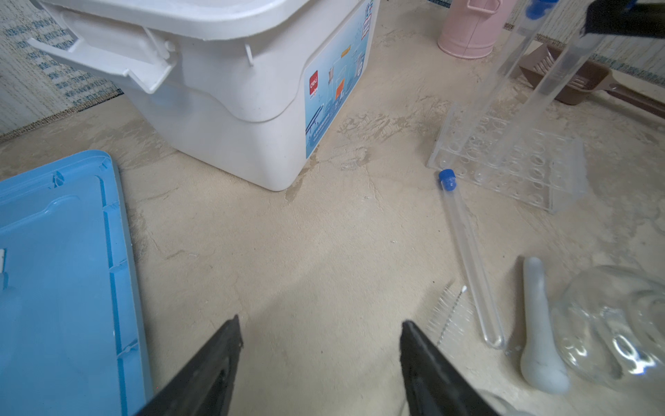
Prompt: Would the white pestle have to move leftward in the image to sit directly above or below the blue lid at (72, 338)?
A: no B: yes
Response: B

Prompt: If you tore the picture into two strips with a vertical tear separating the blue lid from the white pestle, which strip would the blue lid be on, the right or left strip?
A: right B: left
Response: B

